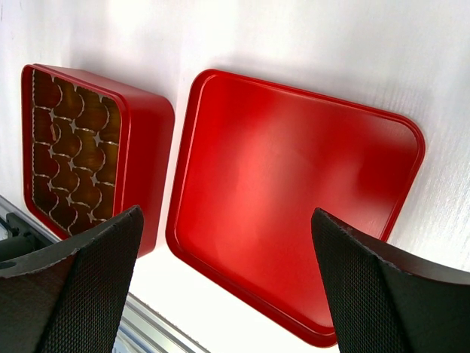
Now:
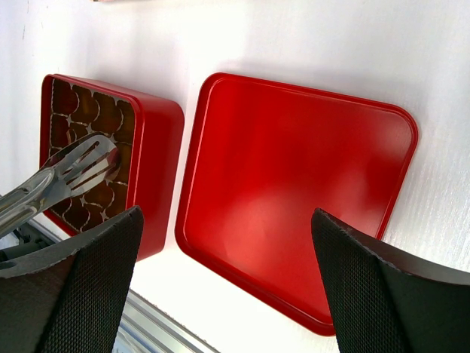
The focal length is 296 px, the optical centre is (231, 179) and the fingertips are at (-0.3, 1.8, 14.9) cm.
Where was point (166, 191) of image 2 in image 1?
[155, 193]
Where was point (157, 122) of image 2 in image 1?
[145, 120]
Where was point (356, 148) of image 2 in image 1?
[355, 154]
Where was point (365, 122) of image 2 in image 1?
[366, 127]
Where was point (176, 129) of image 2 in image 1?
[166, 127]
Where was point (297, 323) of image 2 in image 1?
[293, 334]
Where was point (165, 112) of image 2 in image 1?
[153, 110]
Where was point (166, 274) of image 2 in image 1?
[157, 275]
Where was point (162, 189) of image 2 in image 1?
[151, 191]
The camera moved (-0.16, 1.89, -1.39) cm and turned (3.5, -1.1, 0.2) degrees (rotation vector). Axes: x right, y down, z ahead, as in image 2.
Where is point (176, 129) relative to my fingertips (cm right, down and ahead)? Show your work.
In image 1: (166, 127)
Lens distortion: small
With the camera's turn undone = (166, 127) rotated by (-3.5, 1.1, -0.2) degrees = (172, 146)
Parallax in y = 146 − 129 = 17 px
Pixels from centre = 146 − 179 = -33 px
Depth = (focal length × move down − pixels from centre × move ahead) / parallax = (296 × 1.89 − (-33) × (-1.39)) / 17 = (559.44 − 45.87) / 17 = 513.57 / 17 = 30.2 cm
Right of the camera = (x − centre x) × depth / focal length = (176 − 231) × 30.2 / 296 = -5.6 cm
Down from the camera = (y − centre y) × depth / focal length = (129 − 179) × 30.2 / 296 = -5.1 cm
Offset = (right, down, depth) − fingertips = (-5.6, -5.1, 30.2) − (-0.3, 1.8, 14.9) = (-5.3, -6.9, 15.3) cm
Between the fingers? no
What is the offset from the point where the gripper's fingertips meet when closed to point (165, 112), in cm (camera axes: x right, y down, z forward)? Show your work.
In image 1: (153, 110)
Lens distortion: small
With the camera's turn undone = (153, 110) rotated by (-3.5, 1.1, -0.2) degrees = (160, 129)
Parallax in y = 129 − 112 = 17 px
Pixels from centre = 129 − 179 = -50 px
Depth = (focal length × move down − pixels from centre × move ahead) / parallax = (296 × 1.89 − (-50) × (-1.39)) / 17 = (559.44 − 69.5) / 17 = 489.94 / 17 = 28.8 cm
Right of the camera = (x − centre x) × depth / focal length = (165 − 231) × 28.8 / 296 = -6.4 cm
Down from the camera = (y − centre y) × depth / focal length = (112 − 179) × 28.8 / 296 = -6.5 cm
Offset = (right, down, depth) − fingertips = (-6.4, -6.5, 28.8) − (-0.3, 1.8, 14.9) = (-6.1, -8.3, 13.9) cm
Between the fingers? no
